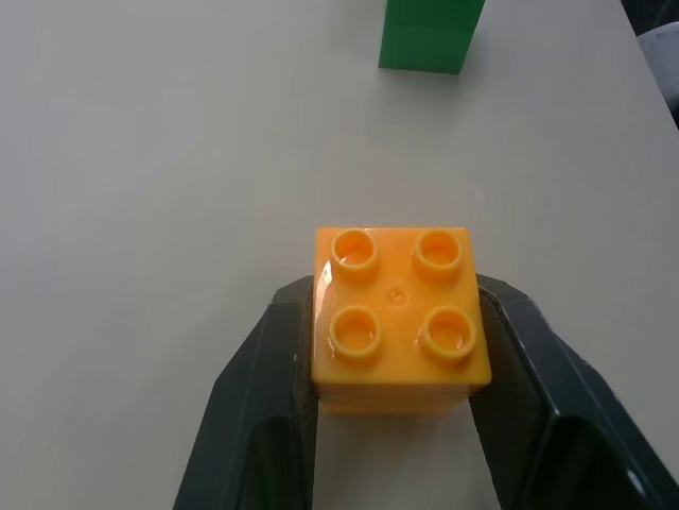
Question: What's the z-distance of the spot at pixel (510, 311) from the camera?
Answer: about 7.4 cm

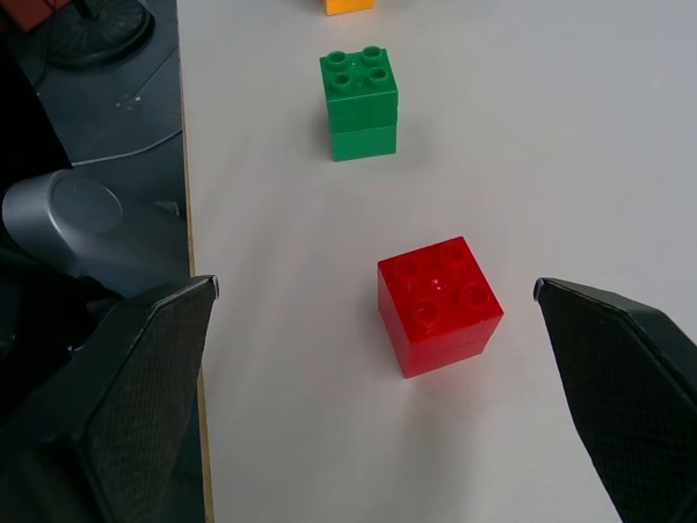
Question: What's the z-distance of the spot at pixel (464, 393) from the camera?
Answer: about 16.0 cm

